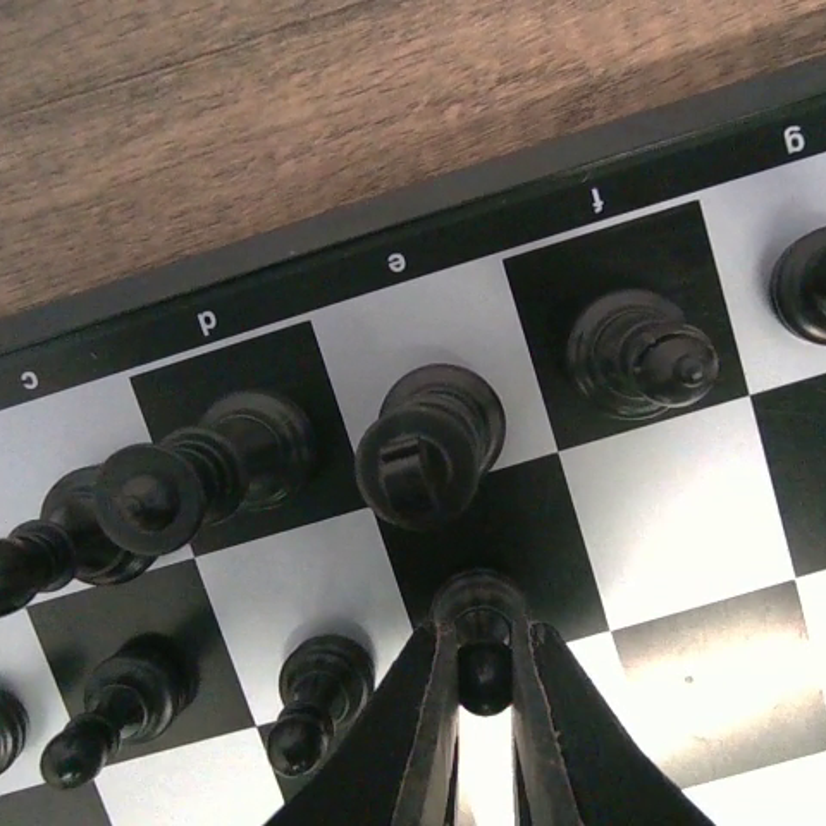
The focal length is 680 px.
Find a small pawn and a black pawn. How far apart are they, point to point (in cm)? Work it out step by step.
Small pawn: pixel (136, 692), depth ≈ 10.7 cm
Black pawn: pixel (327, 678), depth ≈ 10.6 cm
Gap across the image ≈ 3.1 cm
Depth gap = 10.7 - 10.6 = 0.1 cm
Straight-line distance = √(gap across the image² + depth gap²) = √(3.1² + 0.1²) = 3.1 cm
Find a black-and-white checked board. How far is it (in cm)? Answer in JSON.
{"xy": [778, 567], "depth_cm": 11.0}
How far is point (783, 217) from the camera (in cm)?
10.3
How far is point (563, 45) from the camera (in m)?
0.12
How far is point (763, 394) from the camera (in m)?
0.11
